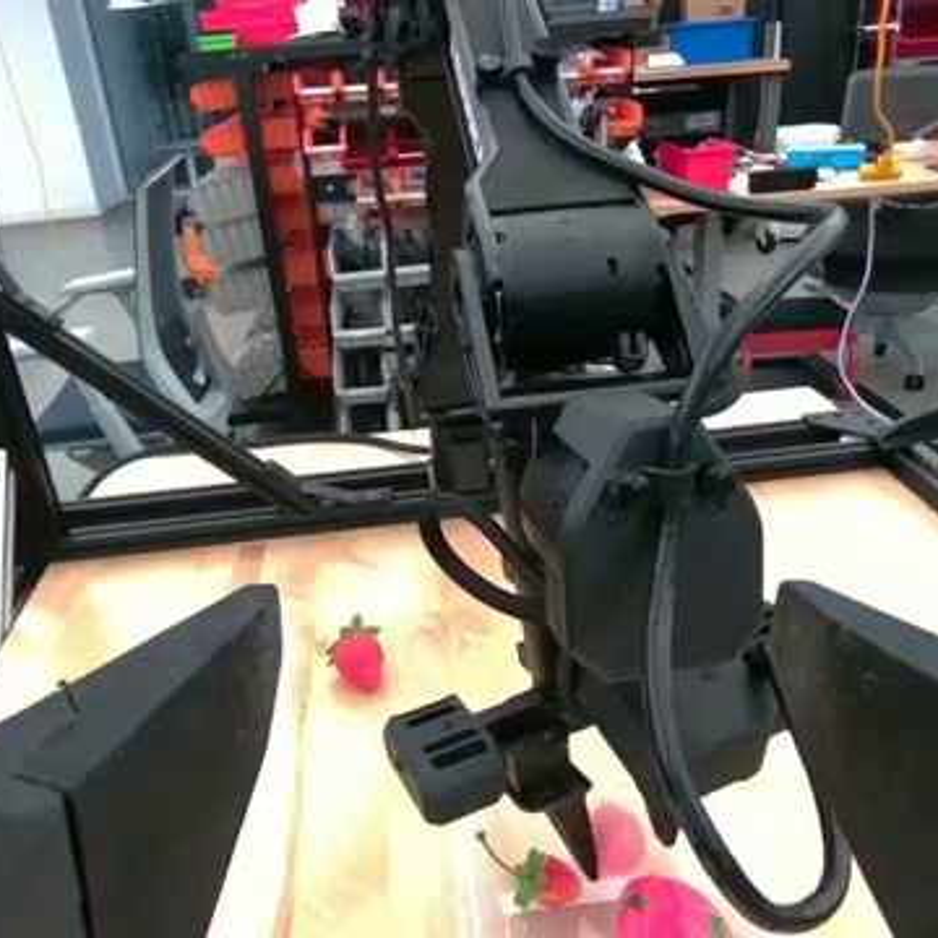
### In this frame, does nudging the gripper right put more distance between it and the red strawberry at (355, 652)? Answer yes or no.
yes

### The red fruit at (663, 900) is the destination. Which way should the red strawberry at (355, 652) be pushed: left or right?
right

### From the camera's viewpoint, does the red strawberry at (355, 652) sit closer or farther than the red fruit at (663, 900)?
farther

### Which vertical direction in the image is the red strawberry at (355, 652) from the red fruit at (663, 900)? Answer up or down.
up

